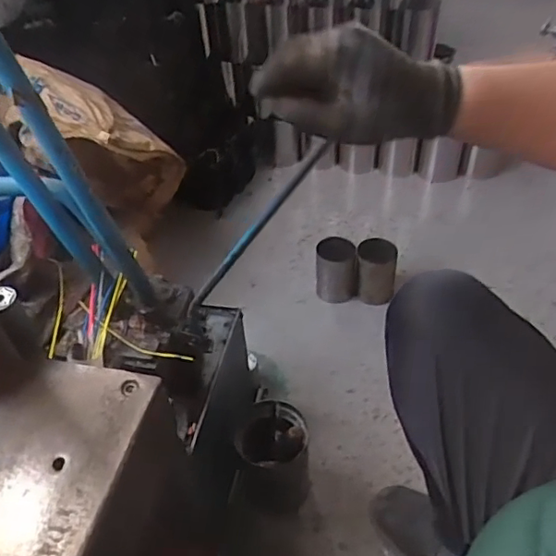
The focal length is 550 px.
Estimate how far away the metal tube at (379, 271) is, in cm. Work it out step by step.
Opposite edges: (377, 238), (377, 305)
Physical span ≈ 15.2 cm
Apparent span = 305 - 238 = 67 px
Distance = focal length × physical span / apparent span = 550 × 15.2 / 67 = 124.8 cm
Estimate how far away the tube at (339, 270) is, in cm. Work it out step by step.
Opposite edges: (337, 236), (336, 303)
Physical span ≈ 15.5 cm
Apparent span = √((337 - 336)² + (303 - 236)²) = 67 px
Distance = focal length × physical span / apparent span = 550 × 15.5 / 67 = 127.2 cm
